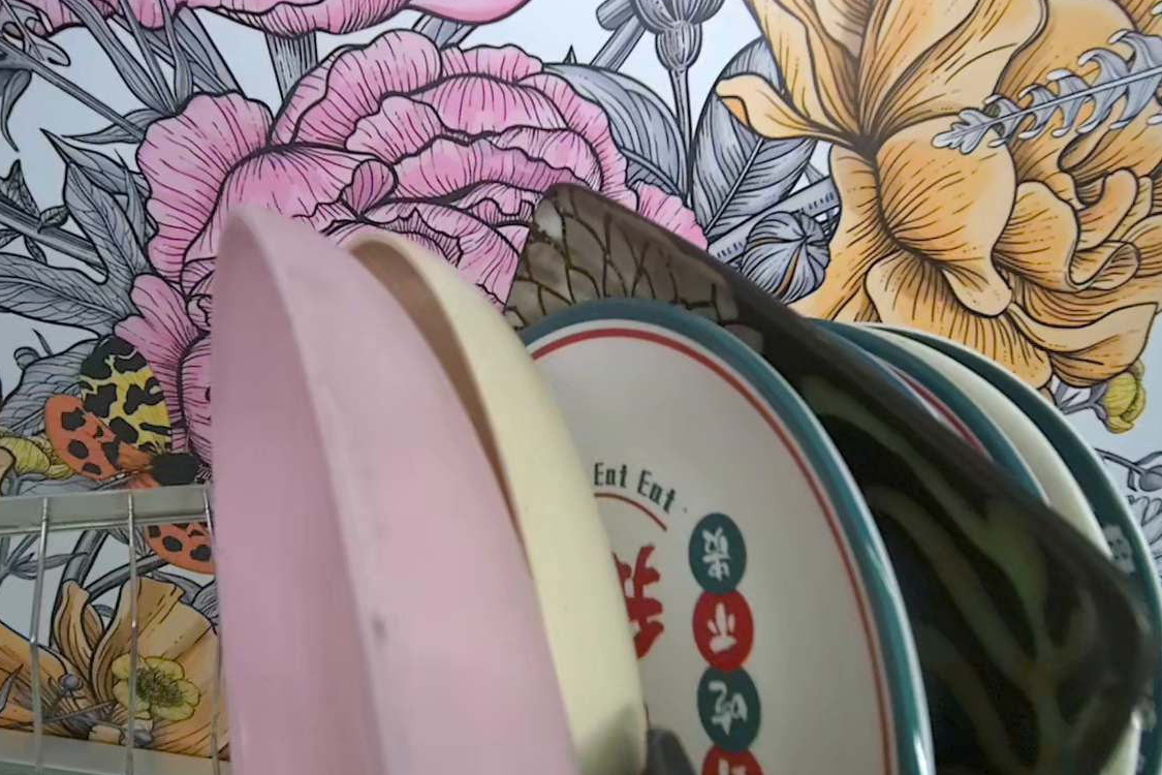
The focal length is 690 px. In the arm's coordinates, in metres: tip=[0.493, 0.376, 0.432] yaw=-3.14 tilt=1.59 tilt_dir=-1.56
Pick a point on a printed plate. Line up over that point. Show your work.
Printed plate: pixel (770, 579)
Where the gripper would land: (563, 774)
Error right in the picture ≈ 0.051 m
Error up in the picture ≈ 0.061 m
Picture right, in the arm's axes = (cos(yaw), sin(yaw)) = (cos(-3.14), sin(-3.14)) = (-1.000, -0.002)
Picture up, in the arm's axes = (-sin(yaw), cos(yaw)) = (0.002, -1.000)
Move = error right · picture right + error up · picture up = 0.051 · (-1.000, -0.002) + 0.061 · (0.002, -1.000) = (-0.051, -0.061) m
Target = tip + move = (0.493, 0.376) + (-0.051, -0.061) = (0.442, 0.315) m
Distance to move = √((-0.051)² + (-0.061)²) = 0.080 m
Lined up before moving (within 0.02 m)? 0.080 ≥ 0.02, so no
